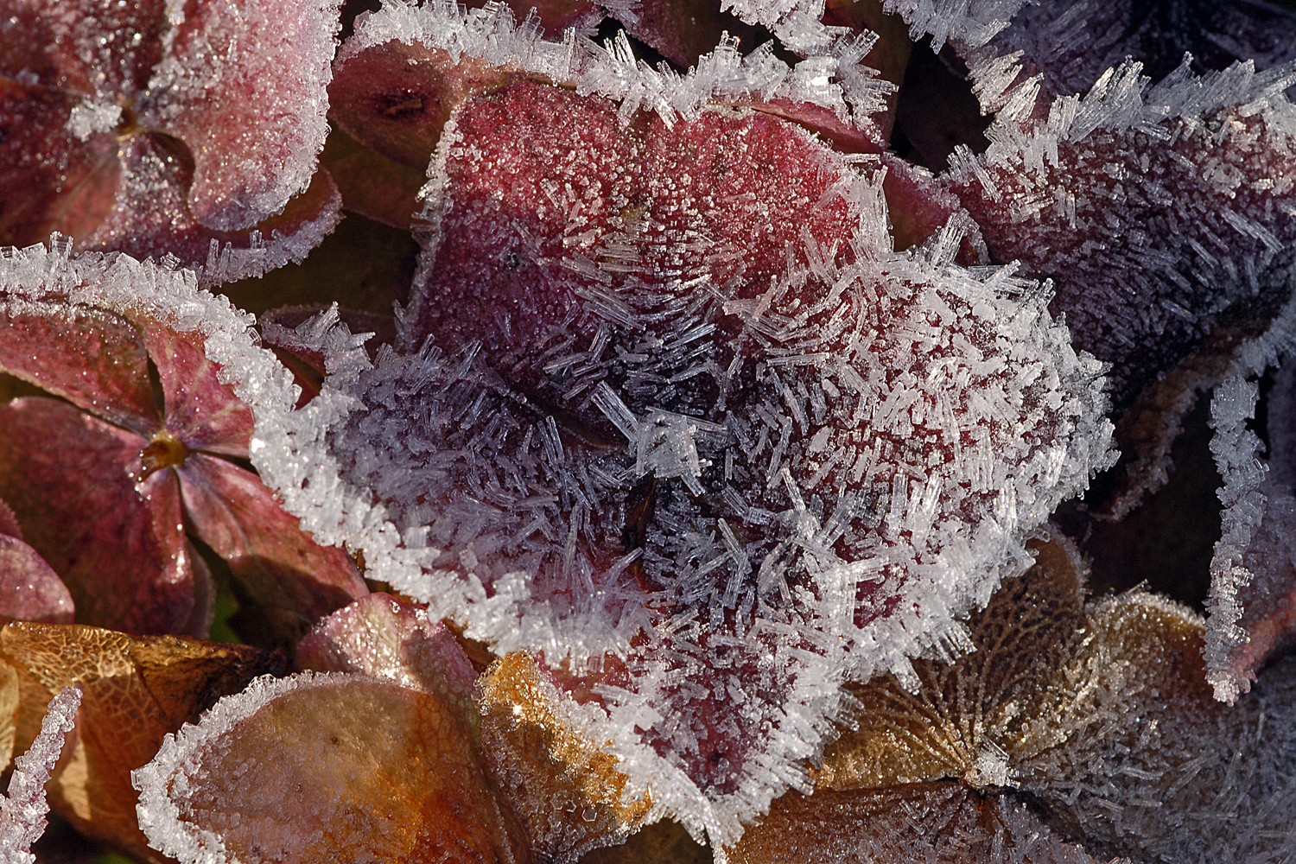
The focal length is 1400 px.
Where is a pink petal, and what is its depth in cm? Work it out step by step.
Location: (600, 170)
Edges: (425, 251), (841, 166)
Size in the image = √((841 − 425)² + (251 − 166)²) = 425 px
Physical size ≈ 1.5 cm
Distance from the camera = focal length × physical size / size in the image = 1400 × 1.5 / 425 = 4.9 cm
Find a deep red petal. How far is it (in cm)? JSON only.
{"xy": [192, 243], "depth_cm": 5.3}
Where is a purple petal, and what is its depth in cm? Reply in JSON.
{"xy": [266, 545], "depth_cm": 5.8}
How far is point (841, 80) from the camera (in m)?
0.051
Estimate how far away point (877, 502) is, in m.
0.050
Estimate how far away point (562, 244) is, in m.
0.051
